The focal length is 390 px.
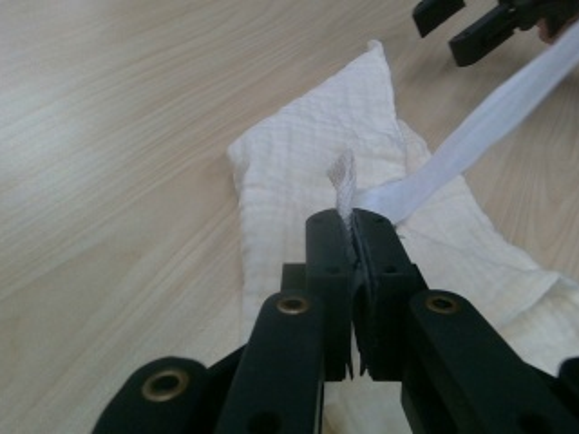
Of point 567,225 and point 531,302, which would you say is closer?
point 531,302

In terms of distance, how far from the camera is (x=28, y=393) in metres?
0.147

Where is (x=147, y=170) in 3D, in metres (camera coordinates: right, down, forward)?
(-0.080, -0.026, 0.224)

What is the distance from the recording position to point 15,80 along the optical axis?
26.5 cm

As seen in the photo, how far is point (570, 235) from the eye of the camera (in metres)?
0.222

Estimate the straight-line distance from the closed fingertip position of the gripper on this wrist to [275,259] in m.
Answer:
0.080

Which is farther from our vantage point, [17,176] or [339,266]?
[17,176]

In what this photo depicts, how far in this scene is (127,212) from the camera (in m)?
0.204

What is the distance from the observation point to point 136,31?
32.1 centimetres

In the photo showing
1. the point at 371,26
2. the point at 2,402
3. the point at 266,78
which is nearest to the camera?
the point at 2,402

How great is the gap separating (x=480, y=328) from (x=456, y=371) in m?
0.013

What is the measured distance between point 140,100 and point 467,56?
22.3cm

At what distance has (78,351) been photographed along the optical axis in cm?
15.8

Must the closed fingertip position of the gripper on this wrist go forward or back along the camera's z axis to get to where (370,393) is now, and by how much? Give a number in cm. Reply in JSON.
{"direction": "forward", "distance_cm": 4.5}

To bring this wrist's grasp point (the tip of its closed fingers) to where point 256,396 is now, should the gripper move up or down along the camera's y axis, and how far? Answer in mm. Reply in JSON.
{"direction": "down", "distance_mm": 17}

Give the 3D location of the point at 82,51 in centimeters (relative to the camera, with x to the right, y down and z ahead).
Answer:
(-15.4, -12.3, 29.5)

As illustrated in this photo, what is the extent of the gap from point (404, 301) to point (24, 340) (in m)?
0.156

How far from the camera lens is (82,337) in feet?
0.530

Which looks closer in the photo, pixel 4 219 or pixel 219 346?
pixel 219 346

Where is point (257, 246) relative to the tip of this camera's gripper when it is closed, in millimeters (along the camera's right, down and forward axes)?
(-31, 8, 79)

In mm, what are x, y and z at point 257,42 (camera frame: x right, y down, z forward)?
(-26, -147, 330)

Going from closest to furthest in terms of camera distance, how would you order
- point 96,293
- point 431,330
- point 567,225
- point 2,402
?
point 431,330, point 2,402, point 96,293, point 567,225

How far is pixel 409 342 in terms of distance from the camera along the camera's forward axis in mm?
68

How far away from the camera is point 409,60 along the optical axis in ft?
1.107

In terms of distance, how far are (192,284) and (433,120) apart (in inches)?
8.18

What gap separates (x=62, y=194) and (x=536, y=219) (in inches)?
10.51

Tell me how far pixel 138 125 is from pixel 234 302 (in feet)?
0.451
